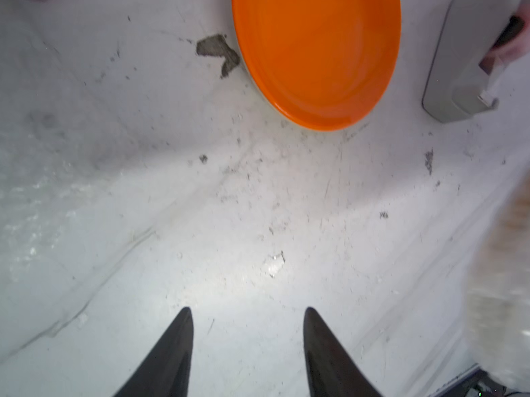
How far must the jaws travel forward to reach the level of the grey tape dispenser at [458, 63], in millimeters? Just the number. 191
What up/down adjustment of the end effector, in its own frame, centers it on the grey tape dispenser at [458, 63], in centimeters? 9.3 up
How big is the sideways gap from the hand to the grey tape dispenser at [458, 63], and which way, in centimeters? 20.4 right
